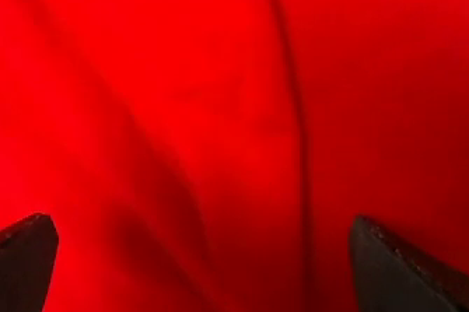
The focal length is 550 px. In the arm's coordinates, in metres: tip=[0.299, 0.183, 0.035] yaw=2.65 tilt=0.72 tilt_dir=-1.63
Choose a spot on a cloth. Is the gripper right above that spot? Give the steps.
Cloth: at (206, 44)
Where the gripper would land: (211, 220)
Gap right in the image ≈ -0.002 m
Gap up in the image ≈ 0.049 m
Image right, in the arm's axes = (cos(yaw), sin(yaw)) = (cos(2.65), sin(2.65)) = (-0.882, 0.472)
Image up, in the arm's axes = (-sin(yaw), cos(yaw)) = (-0.472, -0.882)
Move = gap right * image right + gap up * image up = -0.002 * (-0.882, 0.472) + 0.049 * (-0.472, -0.882) = (-0.021, -0.044) m
New position = tip + move = (0.299, 0.183) + (-0.021, -0.044) = (0.278, 0.139) m
Length of the move = sqrt((-0.021)^2 + (-0.044)^2) = 0.049 m
Lined up (within 0.02 m)? 0.049 >= 0.02, so no
